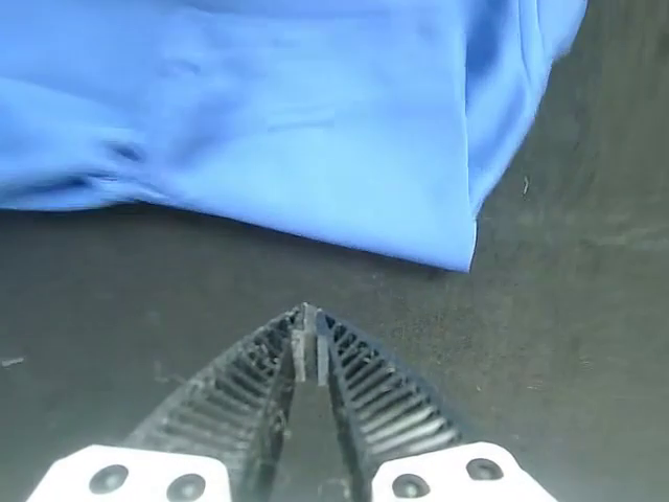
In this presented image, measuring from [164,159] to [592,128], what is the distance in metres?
0.174

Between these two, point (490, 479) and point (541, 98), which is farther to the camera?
point (541, 98)

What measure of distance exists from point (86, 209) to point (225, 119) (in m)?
0.070

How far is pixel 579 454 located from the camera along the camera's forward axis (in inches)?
8.36

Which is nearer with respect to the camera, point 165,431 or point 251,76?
point 165,431

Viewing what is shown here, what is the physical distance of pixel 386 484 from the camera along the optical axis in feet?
0.244

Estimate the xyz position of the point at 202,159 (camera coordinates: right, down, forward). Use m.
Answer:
(-0.059, -0.038, 0.193)

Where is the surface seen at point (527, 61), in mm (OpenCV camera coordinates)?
(71, -75, 186)

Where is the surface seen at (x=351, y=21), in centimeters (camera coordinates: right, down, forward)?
(0.2, -9.3, 19.1)

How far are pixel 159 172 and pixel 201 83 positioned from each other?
41mm

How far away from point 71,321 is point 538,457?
0.214 m

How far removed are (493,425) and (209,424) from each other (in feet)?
0.523

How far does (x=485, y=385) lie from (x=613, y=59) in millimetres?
145

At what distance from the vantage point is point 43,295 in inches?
7.96

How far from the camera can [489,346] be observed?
0.204 meters

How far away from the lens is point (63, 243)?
0.653 feet

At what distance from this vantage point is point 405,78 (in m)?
0.192

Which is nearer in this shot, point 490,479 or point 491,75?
point 490,479

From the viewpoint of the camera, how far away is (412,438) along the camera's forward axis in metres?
0.085

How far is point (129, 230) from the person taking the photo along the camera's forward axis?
0.198 meters

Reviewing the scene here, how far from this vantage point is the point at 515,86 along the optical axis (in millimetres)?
187
